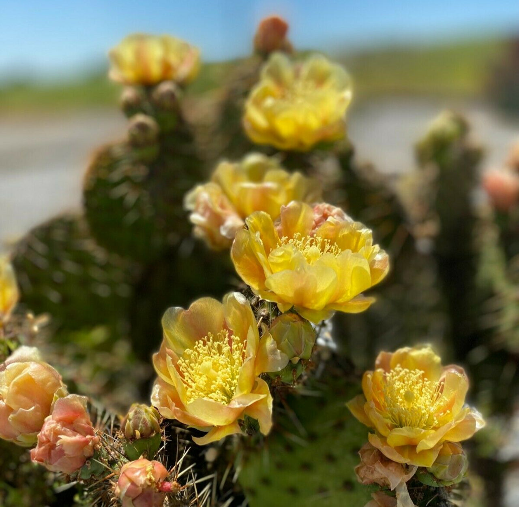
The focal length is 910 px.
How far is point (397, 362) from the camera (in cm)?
46.2
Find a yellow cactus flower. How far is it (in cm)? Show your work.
Position in the image: (309, 260)
Endpoints: (232, 244), (385, 274)
Apparent size = √((385 - 232)² + (274 - 244)²) = 156 px
Real size ≈ 7.3 cm
Depth = focal length · real size / apparent size = 910 · 7.3 / 156 = 42.6 cm
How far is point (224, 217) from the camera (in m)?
0.502
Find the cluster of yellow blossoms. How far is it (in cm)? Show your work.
Position in the image: (244, 196)
Endpoints: (189, 218), (312, 177)
Apparent size = √((312 - 189)² + (218 - 177)²) = 130 px
Real size ≈ 7.3 cm
Depth = focal length · real size / apparent size = 910 · 7.3 / 130 = 51.1 cm
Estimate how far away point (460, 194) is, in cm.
80.7
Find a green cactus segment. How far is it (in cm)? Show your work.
Position in the image: (142, 186)
Endpoints: (119, 253), (169, 111)
Apparent size = √((169 - 119)² + (253 - 111)²) = 151 px
Real size ≈ 11.6 cm
Depth = focal length · real size / apparent size = 910 · 11.6 / 151 = 69.9 cm
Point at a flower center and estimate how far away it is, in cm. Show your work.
Position in the image: (212, 367)
Endpoints: (189, 401), (228, 332)
Apparent size = √((228 - 189)² + (401 - 332)²) = 79 px
Real size ≈ 3.8 cm
Depth = focal length · real size / apparent size = 910 · 3.8 / 79 = 43.8 cm
